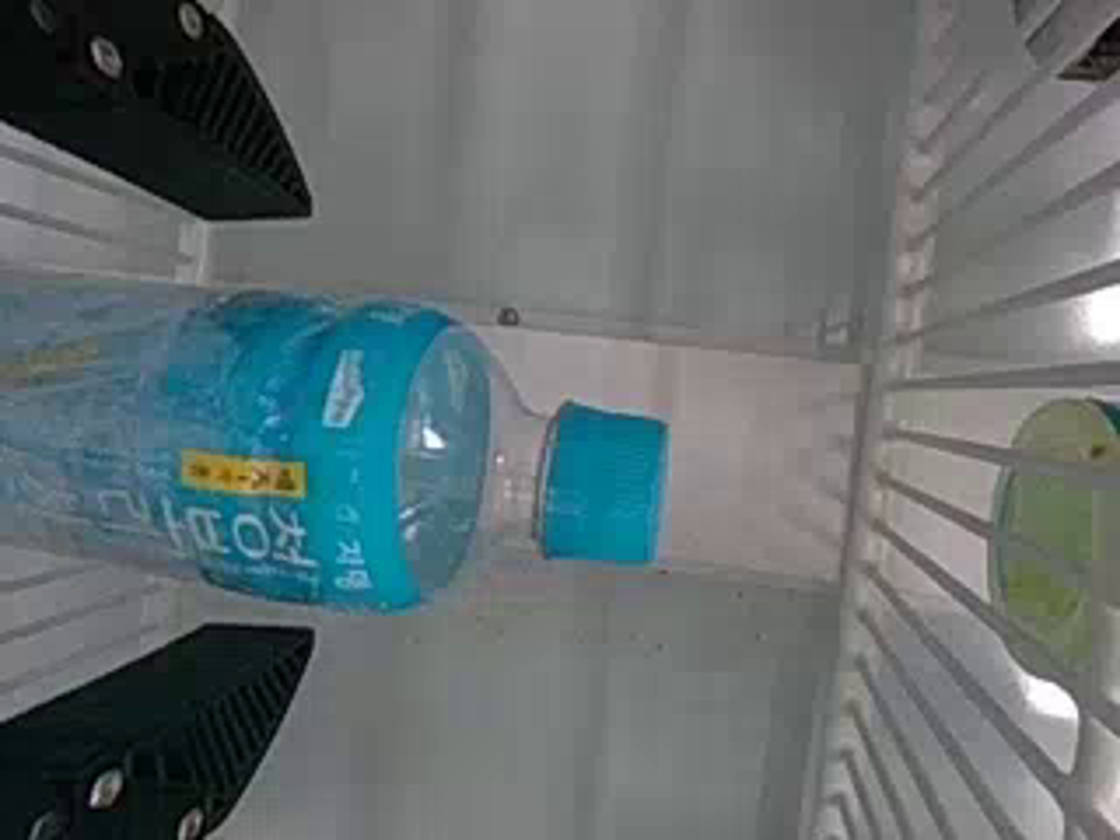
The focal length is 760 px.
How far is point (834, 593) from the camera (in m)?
0.291
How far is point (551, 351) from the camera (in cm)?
30.3
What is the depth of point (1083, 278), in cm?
13.8
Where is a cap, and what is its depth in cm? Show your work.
Pixel: (607, 460)
Edges: (597, 558), (610, 416)
Size in the image = √((610 − 597)² + (558 − 416)²) = 143 px
Physical size ≈ 2.8 cm
Distance = focal length × physical size ÷ size in the image = 760 × 2.8 ÷ 143 = 14.9 cm
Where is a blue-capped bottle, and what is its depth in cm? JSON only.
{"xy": [278, 446], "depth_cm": 13.0}
